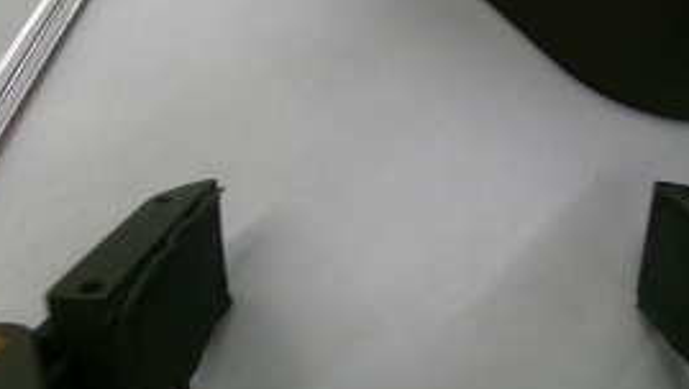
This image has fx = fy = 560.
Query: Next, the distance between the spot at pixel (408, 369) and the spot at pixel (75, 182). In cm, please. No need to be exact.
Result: Approximately 8 centimeters.
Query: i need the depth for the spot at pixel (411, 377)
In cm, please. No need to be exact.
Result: That's 10 centimeters.
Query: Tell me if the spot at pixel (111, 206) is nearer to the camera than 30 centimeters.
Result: Yes.
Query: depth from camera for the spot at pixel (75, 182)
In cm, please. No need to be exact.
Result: About 12 centimeters.
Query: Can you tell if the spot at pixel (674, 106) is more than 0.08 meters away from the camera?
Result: Yes.
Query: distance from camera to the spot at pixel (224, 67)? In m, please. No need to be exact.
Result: It's roughly 0.12 meters from the lens.
